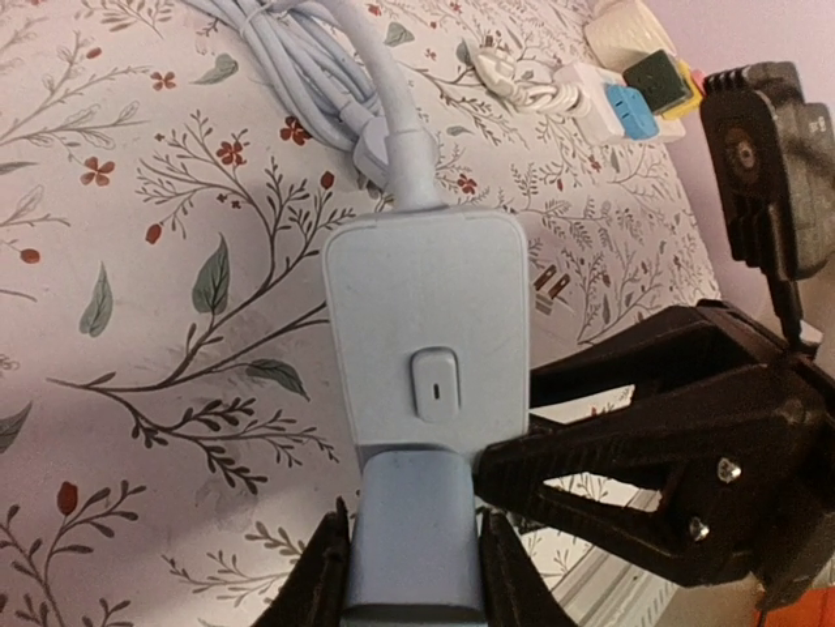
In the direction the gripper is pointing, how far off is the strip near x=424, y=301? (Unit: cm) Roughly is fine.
2 centimetres

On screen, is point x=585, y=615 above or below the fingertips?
Below

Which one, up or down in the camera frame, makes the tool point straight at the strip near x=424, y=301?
Up

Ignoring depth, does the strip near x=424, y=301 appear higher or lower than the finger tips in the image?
Higher

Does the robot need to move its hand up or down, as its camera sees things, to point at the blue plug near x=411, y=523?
Up

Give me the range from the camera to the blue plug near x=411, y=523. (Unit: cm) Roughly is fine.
8 centimetres

